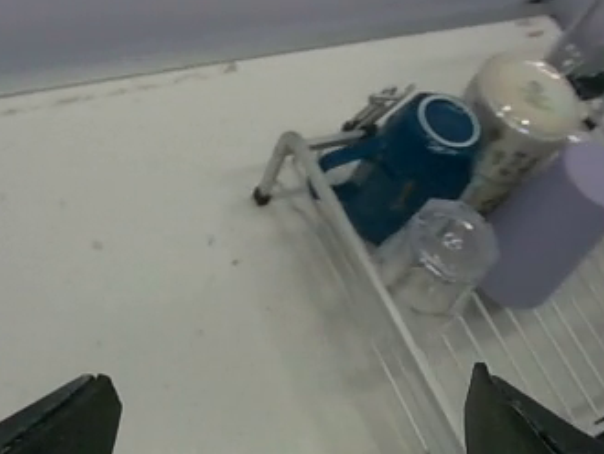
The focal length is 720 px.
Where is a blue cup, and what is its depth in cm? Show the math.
Location: (421, 156)
Opposite edges: (386, 123), (430, 198)
Size in the image = √((430 - 386)² + (198 - 123)²) = 87 px
Physical size ≈ 6.1 cm
Depth = focal length · physical size / size in the image = 720 · 6.1 / 87 = 50.5 cm
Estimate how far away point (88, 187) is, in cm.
57.1
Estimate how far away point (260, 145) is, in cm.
64.5
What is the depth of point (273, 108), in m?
0.670
